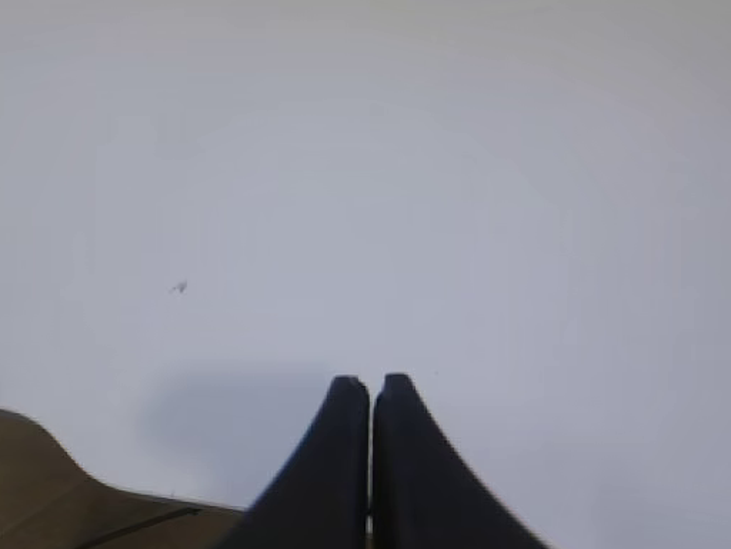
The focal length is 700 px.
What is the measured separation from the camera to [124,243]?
0.362m

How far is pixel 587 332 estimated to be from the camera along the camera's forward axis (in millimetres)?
343

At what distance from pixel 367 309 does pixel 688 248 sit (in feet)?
0.562

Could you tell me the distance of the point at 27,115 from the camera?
399 millimetres

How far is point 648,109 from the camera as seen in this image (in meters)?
0.406

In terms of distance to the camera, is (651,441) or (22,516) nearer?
(651,441)

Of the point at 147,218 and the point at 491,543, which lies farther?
the point at 147,218

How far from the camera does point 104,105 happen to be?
1.322ft

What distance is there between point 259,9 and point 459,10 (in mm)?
127

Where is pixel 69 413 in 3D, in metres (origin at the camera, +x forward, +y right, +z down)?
(0.323, -0.134, 0.063)

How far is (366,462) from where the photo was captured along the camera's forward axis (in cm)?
9.5

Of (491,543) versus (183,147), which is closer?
(491,543)

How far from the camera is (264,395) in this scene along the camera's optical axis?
0.327 meters

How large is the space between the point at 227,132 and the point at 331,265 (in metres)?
0.104

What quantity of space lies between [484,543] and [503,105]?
14.33 inches

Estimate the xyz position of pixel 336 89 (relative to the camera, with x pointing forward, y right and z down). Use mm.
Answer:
(410, -17, -109)

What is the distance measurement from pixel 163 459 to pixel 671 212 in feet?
0.932

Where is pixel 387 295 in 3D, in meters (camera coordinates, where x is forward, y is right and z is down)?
(0.351, 0.011, 0.010)

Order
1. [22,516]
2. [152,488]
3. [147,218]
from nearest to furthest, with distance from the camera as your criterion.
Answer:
[152,488], [147,218], [22,516]

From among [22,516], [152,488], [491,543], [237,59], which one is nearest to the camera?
[491,543]

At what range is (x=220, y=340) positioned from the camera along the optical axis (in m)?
0.339

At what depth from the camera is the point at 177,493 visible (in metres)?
0.308

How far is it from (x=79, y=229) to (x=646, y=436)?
0.295m
